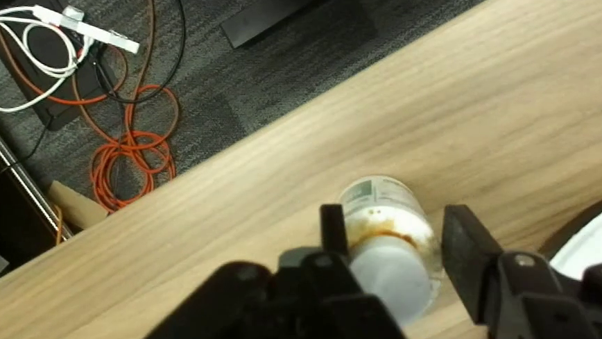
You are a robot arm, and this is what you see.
Is the spot at <28, 277> more distant from the camera than 0.1 meters?
a. Yes
b. No
=> a
Is the spot at <372, 12> more distant from the camera than 2.2 meters?
a. Yes
b. No
=> b
Is the spot at <258, 85> more distant from the camera than 2 meters?
a. No
b. Yes
=> a
Is the spot at <103, 7> more distant from the camera than 0.71 meters?
a. Yes
b. No
=> a
